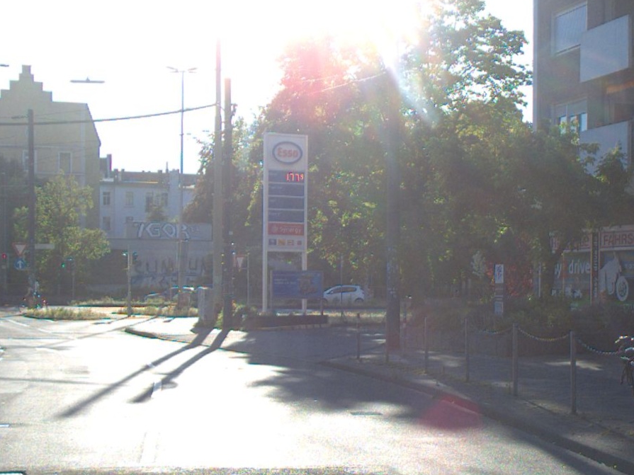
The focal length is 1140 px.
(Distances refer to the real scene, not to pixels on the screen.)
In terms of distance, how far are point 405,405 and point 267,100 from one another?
4175 centimetres

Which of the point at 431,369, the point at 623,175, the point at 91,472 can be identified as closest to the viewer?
the point at 91,472

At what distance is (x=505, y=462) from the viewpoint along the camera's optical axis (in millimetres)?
10261

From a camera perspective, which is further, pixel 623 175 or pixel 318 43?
pixel 318 43

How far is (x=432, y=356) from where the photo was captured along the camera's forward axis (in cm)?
2454

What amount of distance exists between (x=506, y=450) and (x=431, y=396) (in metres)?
5.88

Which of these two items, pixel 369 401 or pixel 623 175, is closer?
pixel 369 401

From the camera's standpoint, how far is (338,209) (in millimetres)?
51078

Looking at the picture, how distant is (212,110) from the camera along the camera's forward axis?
134 feet

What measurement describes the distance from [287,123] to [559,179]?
29431 mm

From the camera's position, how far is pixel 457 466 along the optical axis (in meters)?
10.3

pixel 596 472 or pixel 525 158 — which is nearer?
pixel 596 472

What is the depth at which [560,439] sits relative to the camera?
11580mm

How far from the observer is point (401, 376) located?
19786 mm

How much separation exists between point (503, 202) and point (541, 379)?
10182 mm

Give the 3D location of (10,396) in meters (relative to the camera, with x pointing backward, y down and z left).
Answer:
(-15.85, 2.07, 4.15)

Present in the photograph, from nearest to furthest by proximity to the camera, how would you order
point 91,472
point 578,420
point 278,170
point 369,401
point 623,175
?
point 91,472 → point 578,420 → point 369,401 → point 623,175 → point 278,170

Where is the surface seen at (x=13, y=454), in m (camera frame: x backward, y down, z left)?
(-10.48, 1.87, 2.73)

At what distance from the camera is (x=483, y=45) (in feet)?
182

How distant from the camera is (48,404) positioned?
1488 centimetres

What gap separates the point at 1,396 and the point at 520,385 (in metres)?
7.48

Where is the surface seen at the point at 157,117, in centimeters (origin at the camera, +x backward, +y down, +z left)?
(-4001, -390, 545)

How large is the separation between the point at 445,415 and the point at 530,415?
134 centimetres
